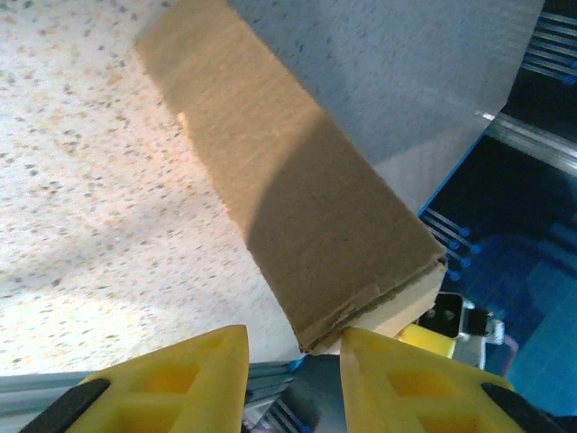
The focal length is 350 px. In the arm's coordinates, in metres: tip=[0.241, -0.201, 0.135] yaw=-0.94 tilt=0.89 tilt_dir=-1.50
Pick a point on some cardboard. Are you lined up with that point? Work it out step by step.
Cardboard: at (345, 257)
Spot straight below the gripper: (293, 345)
Error right in the picture ≈ 0.025 m
Error up in the picture ≈ 0.012 m
Picture right, in the arm's axes = (cos(yaw), sin(yaw)) = (cos(-0.94), sin(-0.94)) = (0.590, -0.808)
Picture up, in the arm's axes = (-sin(yaw), cos(yaw)) = (0.808, 0.590)
Move = error right · picture right + error up · picture up = 0.025 · (0.590, -0.808) + 0.012 · (0.808, 0.590) = (0.024, -0.013) m
Goal = tip + move = (0.241, -0.201) + (0.024, -0.013) = (0.265, -0.214) m
Distance to move = √(0.024² + (-0.013)²) = 0.027 m
Lined up (within 0.02 m)? 0.027 ≥ 0.02, so no
